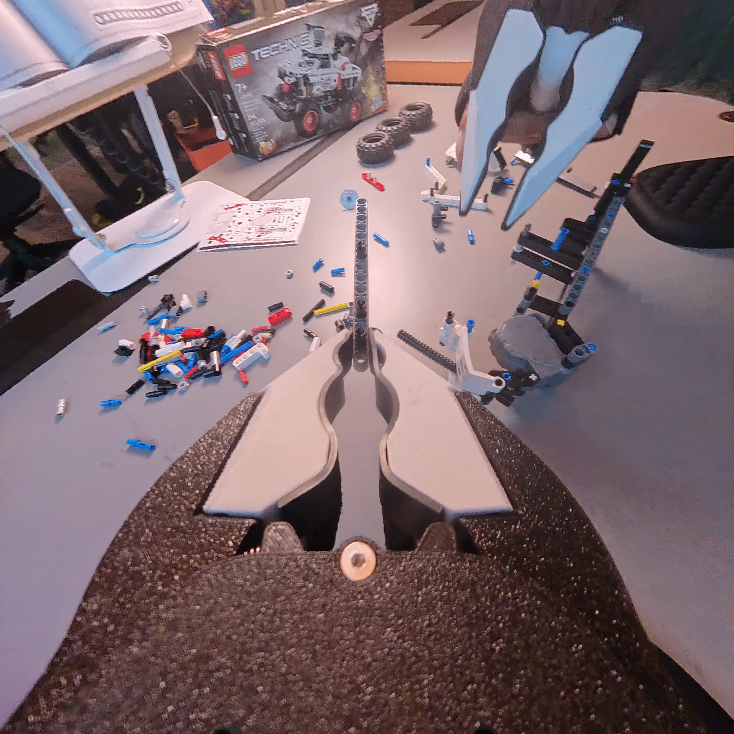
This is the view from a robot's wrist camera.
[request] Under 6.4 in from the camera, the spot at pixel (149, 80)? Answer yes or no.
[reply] No
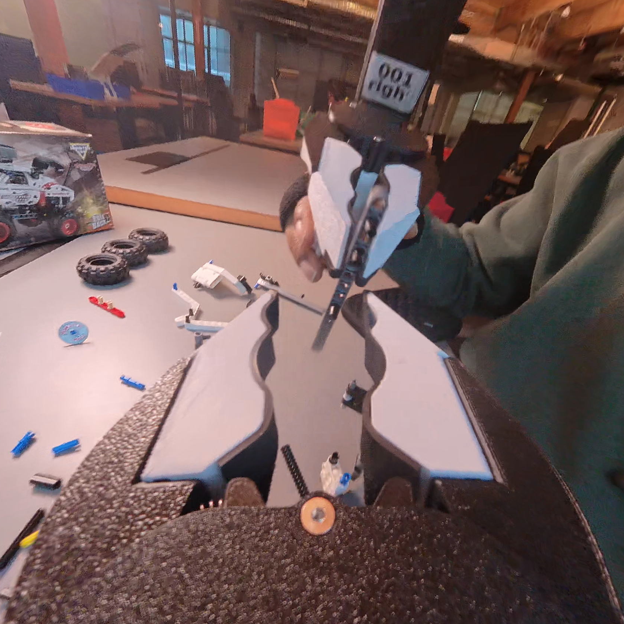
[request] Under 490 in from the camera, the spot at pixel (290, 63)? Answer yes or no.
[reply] Yes
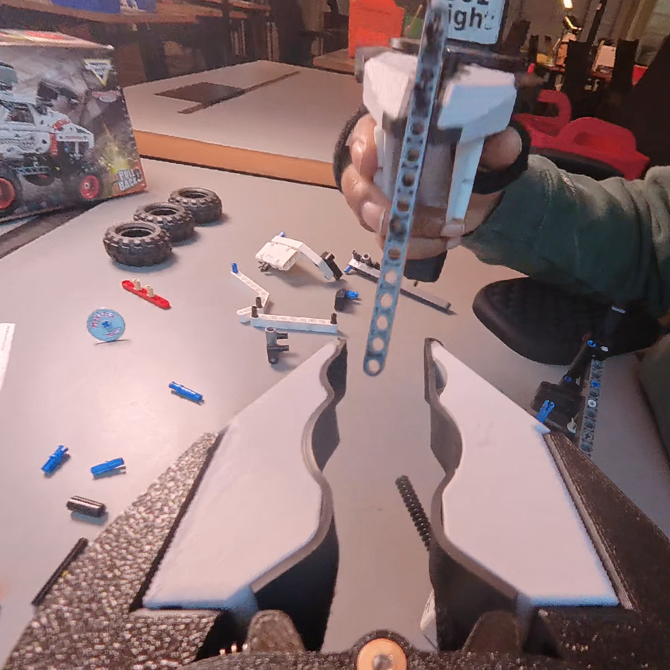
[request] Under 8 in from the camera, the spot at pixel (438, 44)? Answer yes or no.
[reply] Yes
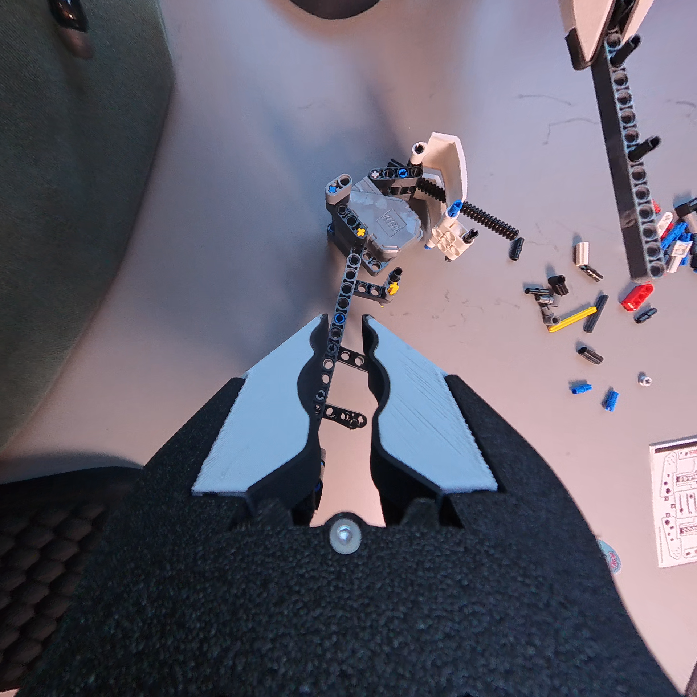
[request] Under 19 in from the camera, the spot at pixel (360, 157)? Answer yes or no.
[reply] Yes
